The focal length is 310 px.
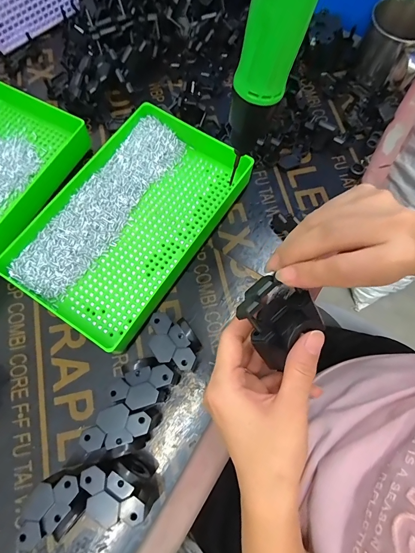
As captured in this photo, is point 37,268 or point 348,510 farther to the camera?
point 37,268

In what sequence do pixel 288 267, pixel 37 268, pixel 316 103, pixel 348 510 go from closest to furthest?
pixel 288 267 < pixel 348 510 < pixel 37 268 < pixel 316 103

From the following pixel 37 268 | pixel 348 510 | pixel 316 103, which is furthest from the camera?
pixel 316 103

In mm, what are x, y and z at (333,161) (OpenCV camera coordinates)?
(152, -138, 383)

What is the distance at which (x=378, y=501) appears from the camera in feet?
0.74

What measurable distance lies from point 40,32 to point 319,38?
372 mm

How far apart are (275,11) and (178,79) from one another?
1.013 ft

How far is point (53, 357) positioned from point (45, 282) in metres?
0.07

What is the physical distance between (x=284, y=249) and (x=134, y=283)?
0.16m

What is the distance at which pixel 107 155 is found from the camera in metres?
0.36

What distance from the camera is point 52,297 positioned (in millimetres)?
313

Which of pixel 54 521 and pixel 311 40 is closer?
pixel 54 521

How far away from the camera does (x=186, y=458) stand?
0.27 m

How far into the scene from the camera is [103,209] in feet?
1.11

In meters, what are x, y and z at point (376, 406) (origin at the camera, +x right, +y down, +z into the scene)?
(0.168, 0.130, 0.301)

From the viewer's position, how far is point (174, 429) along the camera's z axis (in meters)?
0.28

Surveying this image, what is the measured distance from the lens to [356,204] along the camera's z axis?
0.21 meters

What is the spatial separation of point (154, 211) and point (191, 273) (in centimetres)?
8.1

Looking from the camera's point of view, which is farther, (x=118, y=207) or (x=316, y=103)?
(x=316, y=103)

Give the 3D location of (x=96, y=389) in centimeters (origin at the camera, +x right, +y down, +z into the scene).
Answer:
(-10.6, 10.9, 29.7)

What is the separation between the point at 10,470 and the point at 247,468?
22.2 centimetres

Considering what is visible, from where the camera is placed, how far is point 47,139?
0.38 meters

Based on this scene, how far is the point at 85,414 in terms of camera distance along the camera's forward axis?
0.29 m
